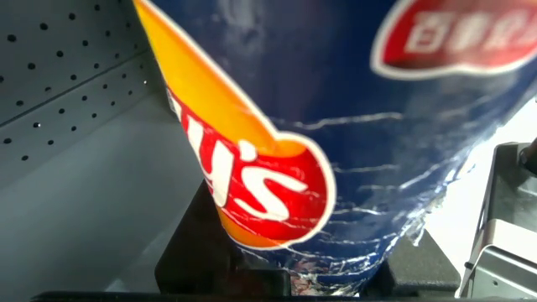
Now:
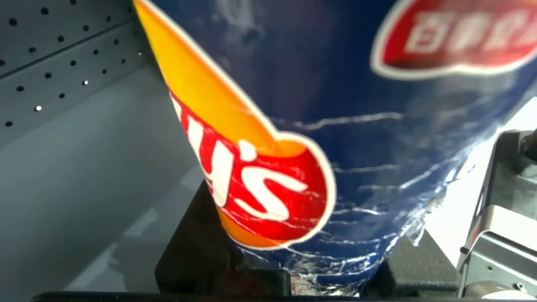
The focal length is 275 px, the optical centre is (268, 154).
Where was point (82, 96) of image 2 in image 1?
[91, 129]
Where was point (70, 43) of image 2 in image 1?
[82, 80]
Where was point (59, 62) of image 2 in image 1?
[71, 98]
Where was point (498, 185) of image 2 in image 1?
[499, 198]
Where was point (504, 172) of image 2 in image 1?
[504, 184]
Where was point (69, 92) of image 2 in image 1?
[80, 125]
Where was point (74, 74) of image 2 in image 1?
[85, 108]
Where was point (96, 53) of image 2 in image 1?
[106, 87]
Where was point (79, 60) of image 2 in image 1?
[89, 95]
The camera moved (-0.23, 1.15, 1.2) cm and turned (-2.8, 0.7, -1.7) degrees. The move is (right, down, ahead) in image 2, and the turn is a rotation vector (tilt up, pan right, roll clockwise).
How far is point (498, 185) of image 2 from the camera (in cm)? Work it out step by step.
Match in image 1: (499, 198)
Lens distortion: small
Without the rotation = (499, 198) rotated by (2.8, -0.7, 1.7) degrees = (491, 191)
Disparity in x = 491 - 498 = -7 px, too small to triangulate
Estimated depth ≈ 43.1 cm
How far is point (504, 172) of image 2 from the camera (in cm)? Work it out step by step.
Match in image 1: (504, 184)
Lens distortion: small
Without the rotation = (504, 184) rotated by (2.8, -0.7, 1.7) degrees = (496, 177)
Disparity in x = 496 - 504 = -8 px, too small to triangulate
Estimated depth ≈ 44.4 cm
